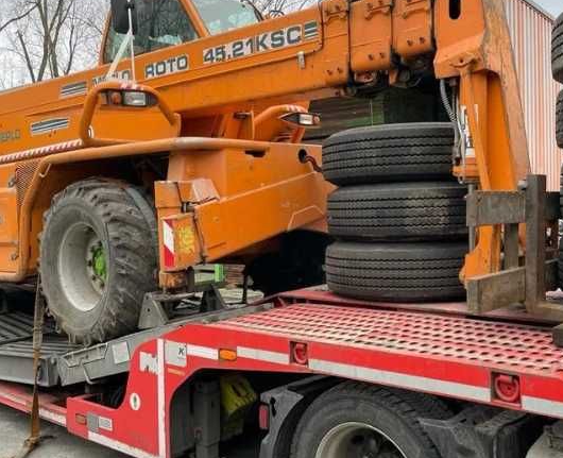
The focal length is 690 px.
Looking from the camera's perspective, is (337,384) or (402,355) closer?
(402,355)

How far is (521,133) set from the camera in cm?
367

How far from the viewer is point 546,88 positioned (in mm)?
9961

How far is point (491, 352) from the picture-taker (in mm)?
2656

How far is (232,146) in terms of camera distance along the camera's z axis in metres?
4.41

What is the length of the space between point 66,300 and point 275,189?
1736 millimetres

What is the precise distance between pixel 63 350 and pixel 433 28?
11.4ft

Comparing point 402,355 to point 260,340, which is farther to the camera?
point 260,340

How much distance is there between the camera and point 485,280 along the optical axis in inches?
108

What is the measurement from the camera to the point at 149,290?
14.8ft

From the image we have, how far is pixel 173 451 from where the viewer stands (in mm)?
3874

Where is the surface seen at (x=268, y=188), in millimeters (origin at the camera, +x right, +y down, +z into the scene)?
(-87, -266, 4543)

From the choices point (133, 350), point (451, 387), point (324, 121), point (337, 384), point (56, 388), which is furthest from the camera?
point (324, 121)

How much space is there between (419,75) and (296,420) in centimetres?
208

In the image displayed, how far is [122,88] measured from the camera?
4837 mm

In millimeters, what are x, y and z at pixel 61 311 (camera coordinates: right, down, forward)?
(-1576, 591, 4983)

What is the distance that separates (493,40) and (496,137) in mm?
504

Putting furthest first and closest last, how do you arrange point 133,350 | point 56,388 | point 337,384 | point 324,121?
point 324,121, point 56,388, point 133,350, point 337,384

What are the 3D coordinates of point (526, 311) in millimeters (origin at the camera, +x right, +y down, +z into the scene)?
(1106, 374, 3114)

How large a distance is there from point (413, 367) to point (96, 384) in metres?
2.71

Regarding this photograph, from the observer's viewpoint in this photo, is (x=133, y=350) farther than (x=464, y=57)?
Yes

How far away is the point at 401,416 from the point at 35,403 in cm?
305

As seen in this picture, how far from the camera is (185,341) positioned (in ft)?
12.1
